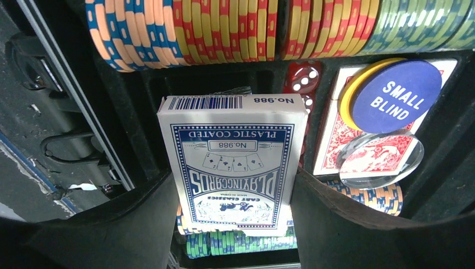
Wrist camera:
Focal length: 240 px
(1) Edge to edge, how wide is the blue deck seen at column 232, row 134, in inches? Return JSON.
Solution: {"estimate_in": 2.5}
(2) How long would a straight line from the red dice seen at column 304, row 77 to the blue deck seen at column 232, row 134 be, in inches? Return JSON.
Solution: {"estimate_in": 2.1}
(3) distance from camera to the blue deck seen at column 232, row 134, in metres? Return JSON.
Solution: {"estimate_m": 0.109}
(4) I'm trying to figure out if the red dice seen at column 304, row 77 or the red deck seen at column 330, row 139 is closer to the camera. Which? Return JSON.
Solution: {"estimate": "red dice"}
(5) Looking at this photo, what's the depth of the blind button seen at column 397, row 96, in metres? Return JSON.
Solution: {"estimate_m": 0.132}
